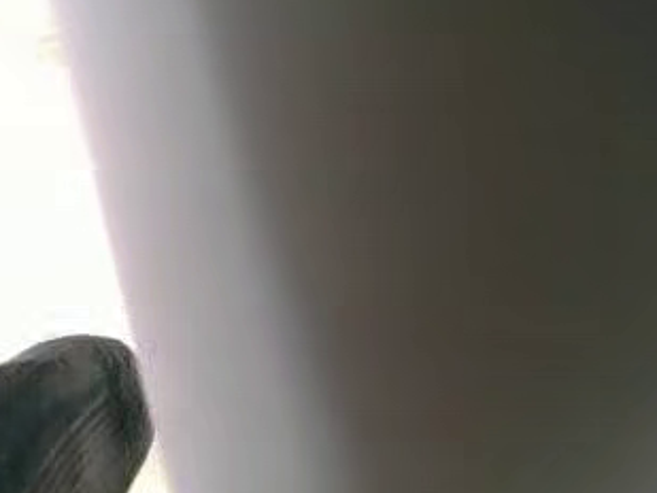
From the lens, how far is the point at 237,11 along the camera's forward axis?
53 millimetres

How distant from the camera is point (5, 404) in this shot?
70mm

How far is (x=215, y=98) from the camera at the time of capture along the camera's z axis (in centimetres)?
5.7

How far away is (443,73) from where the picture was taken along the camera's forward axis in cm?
4.7

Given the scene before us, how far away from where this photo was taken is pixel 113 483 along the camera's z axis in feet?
0.27

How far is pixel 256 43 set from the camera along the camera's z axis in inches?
2.07

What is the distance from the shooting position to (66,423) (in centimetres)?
7.3

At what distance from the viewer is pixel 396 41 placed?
4.7 cm

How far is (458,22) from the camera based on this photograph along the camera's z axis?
0.150ft
